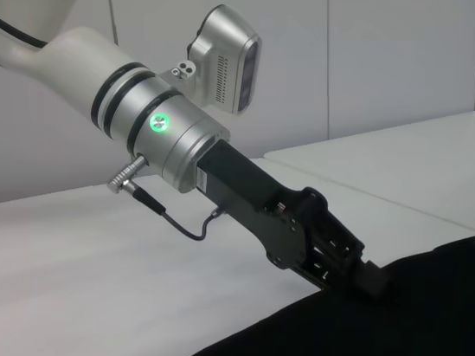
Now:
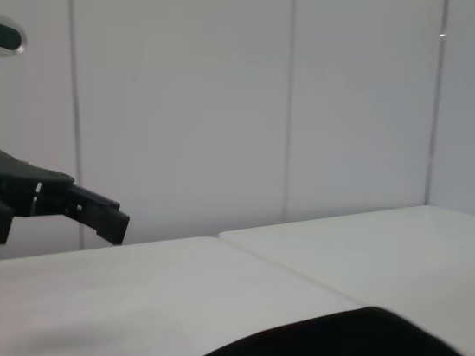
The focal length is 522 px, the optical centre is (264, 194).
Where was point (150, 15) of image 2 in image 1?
out of view
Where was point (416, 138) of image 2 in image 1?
[463, 40]
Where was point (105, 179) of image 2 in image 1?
hidden
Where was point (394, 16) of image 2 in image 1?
out of view
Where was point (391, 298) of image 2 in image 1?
[443, 200]
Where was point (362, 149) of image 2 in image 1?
[405, 57]
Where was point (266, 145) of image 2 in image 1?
[306, 60]
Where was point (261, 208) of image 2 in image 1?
[305, 126]
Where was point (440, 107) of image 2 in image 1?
out of view
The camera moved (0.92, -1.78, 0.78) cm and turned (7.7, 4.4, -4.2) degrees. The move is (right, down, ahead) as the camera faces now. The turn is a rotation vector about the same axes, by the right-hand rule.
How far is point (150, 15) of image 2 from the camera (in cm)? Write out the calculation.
Match in image 1: out of view, so can't triangulate
Depth ≈ 83.6 cm
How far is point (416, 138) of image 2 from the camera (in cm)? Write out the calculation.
Match in image 1: (463, 40)
Lens distortion: small
Without the rotation = (463, 40) rotated by (-7.7, -4.4, 4.2) degrees = (421, 129)
Disparity in y = 129 - 138 = -9 px, too small to triangulate
Depth ≈ 122.4 cm
